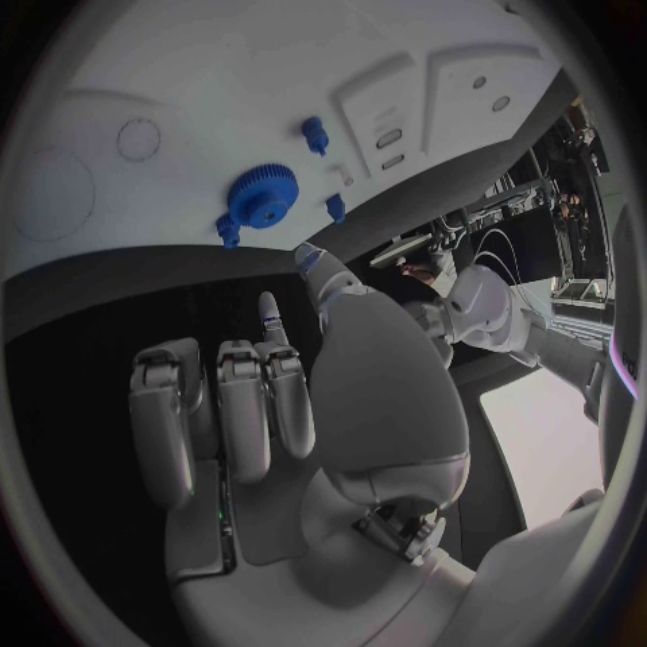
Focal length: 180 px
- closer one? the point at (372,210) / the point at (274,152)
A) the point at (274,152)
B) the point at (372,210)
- A) the point at (274,152)
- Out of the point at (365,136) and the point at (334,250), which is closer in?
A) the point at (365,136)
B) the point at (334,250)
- A) the point at (365,136)
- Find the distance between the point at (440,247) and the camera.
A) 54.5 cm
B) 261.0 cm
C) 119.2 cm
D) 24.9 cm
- C) 119.2 cm
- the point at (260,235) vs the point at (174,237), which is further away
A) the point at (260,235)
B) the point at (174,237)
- A) the point at (260,235)
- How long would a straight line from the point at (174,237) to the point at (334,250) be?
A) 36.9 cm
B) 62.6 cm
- A) 36.9 cm
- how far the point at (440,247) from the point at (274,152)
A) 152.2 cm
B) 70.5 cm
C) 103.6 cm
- A) 152.2 cm
